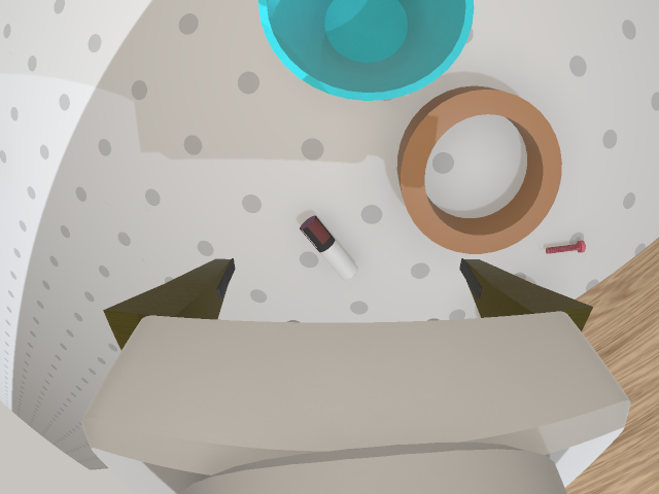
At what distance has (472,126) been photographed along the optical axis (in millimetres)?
187

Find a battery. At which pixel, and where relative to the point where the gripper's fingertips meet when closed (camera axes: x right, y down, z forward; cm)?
[328, 247], offset (-0.9, -0.7, 8.4)

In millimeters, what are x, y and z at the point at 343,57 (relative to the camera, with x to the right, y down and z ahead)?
(8, -106, 168)

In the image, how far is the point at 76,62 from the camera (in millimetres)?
180

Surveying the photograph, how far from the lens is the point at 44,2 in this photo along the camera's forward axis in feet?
0.49

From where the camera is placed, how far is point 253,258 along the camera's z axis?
0.26 m

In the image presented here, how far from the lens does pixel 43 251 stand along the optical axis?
0.28m

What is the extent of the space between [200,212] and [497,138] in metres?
0.21

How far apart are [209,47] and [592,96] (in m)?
0.25

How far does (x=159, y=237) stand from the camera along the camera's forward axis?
255 millimetres

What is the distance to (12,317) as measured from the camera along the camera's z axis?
1.238 feet

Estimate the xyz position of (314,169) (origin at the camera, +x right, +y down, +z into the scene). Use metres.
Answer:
(-0.010, -0.050, 0.214)

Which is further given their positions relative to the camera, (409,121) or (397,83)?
(409,121)

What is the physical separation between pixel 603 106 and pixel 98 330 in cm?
54.2

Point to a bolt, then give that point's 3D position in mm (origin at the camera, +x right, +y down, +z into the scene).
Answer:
(577, 247), at (191, 0, 212)

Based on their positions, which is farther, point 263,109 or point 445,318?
point 445,318

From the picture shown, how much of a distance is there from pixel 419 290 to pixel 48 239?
37.4 cm

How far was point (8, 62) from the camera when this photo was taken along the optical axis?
17.5 cm

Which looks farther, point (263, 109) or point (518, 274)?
point (518, 274)

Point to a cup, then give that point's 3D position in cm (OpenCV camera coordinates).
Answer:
(367, 42), at (2.1, -11.5, 16.6)
